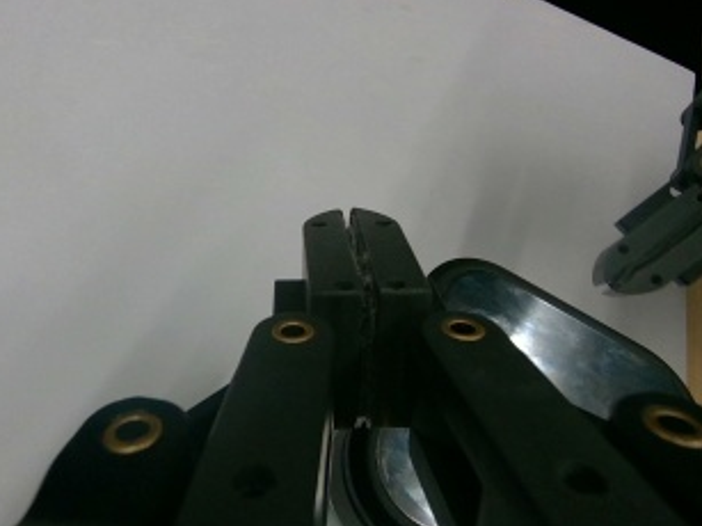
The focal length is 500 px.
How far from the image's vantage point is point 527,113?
1.104 feet

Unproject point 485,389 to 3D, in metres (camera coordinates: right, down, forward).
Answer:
(0.017, 0.016, 0.064)

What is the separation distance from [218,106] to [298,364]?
0.222 meters

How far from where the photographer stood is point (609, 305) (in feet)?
0.872

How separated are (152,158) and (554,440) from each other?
0.712ft

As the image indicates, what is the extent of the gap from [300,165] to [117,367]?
131 mm

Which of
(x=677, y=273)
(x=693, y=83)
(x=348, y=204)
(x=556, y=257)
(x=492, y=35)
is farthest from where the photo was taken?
(x=693, y=83)

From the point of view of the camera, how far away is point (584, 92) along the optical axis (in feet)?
1.219

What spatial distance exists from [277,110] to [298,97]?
1.8 cm

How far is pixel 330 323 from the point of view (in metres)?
0.083

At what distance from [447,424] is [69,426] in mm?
146

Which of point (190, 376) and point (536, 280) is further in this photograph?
point (536, 280)

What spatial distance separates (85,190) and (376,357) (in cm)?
17.7

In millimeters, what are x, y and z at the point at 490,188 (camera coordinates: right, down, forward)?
(78, -42, 286)

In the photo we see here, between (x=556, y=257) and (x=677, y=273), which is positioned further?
(x=556, y=257)

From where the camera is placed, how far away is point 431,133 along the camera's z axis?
0.296m

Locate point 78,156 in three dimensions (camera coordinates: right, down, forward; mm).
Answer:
(-123, -48, 215)

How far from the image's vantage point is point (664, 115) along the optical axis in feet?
1.269

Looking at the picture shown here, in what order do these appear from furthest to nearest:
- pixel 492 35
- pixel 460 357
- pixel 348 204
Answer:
pixel 492 35
pixel 348 204
pixel 460 357

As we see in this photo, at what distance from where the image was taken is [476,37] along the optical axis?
1.216 feet

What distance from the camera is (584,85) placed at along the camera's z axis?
0.377 m

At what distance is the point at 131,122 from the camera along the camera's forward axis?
234 mm
